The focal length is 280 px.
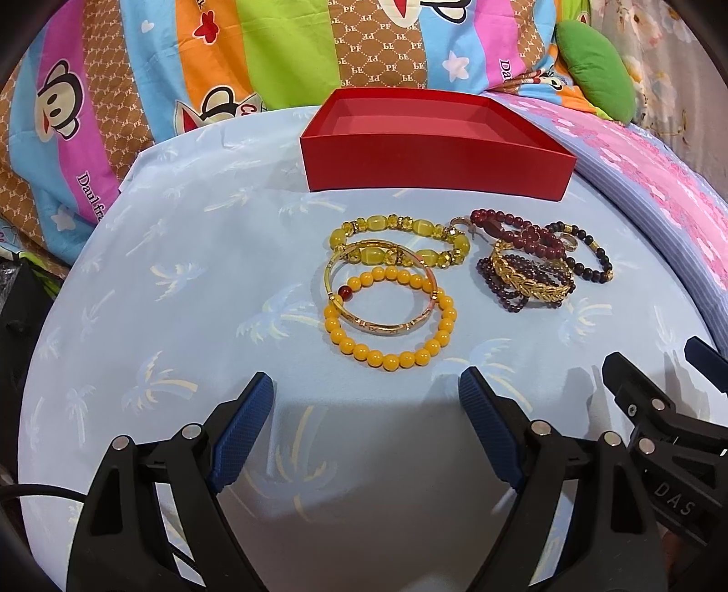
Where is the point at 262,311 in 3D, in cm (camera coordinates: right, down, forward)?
(-5.6, 0.8, 14.7)

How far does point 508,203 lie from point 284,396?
0.219m

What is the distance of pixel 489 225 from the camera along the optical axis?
0.165 meters

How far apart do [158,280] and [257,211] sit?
9.8 centimetres

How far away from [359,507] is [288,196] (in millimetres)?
224

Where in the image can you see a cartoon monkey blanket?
(136, 91)

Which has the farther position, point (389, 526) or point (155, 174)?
point (155, 174)

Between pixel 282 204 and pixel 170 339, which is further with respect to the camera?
pixel 282 204

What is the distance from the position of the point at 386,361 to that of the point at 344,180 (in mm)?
155

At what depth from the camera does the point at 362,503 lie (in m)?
0.086

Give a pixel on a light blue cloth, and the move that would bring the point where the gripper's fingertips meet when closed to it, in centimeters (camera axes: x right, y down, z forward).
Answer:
(191, 283), offset (-11.8, -4.3, 3.5)

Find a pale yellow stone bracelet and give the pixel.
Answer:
(401, 225)

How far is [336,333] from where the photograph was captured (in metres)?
0.131

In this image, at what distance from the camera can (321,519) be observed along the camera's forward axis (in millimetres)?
82

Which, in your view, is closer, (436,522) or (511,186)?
(436,522)

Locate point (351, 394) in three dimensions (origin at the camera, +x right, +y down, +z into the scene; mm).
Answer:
(-6, 43, 117)

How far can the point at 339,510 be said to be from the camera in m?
0.084

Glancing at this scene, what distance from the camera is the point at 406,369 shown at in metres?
0.123

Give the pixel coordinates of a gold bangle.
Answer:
[359,318]

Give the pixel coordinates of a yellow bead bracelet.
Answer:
(391,359)

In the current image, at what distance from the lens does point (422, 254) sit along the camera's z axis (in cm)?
16.0

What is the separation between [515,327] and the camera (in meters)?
0.133

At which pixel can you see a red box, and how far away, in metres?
(432, 145), 0.184 metres
